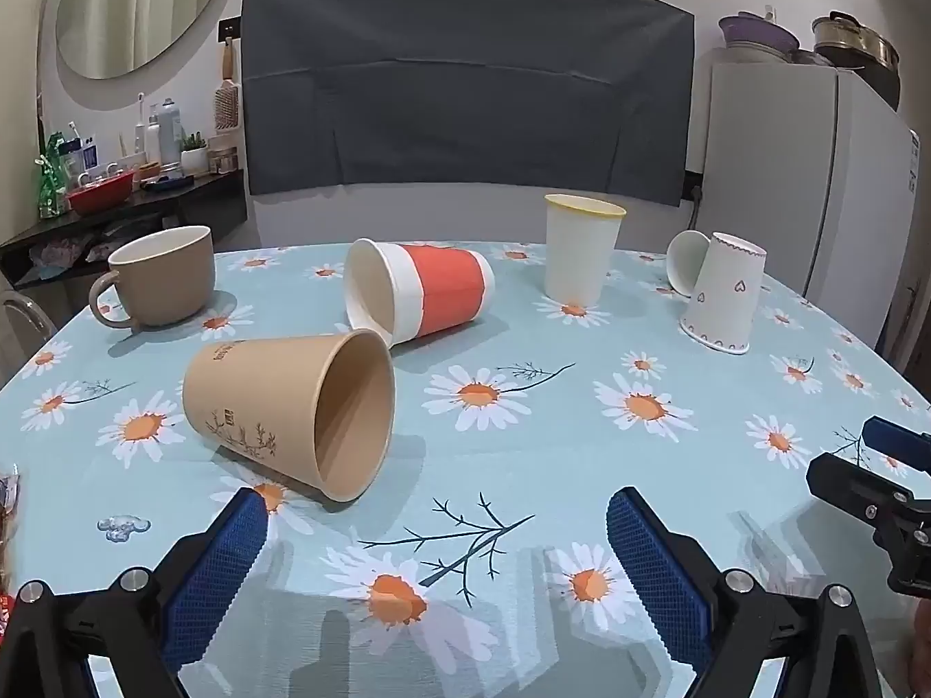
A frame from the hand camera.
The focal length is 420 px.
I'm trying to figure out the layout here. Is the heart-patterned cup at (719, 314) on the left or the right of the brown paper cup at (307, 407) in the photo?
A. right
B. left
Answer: A. right
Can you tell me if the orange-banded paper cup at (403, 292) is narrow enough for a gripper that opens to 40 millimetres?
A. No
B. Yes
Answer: A. No
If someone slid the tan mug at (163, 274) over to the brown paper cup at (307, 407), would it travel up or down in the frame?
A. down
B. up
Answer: A. down
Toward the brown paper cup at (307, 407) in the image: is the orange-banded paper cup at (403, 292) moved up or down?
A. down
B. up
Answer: A. down
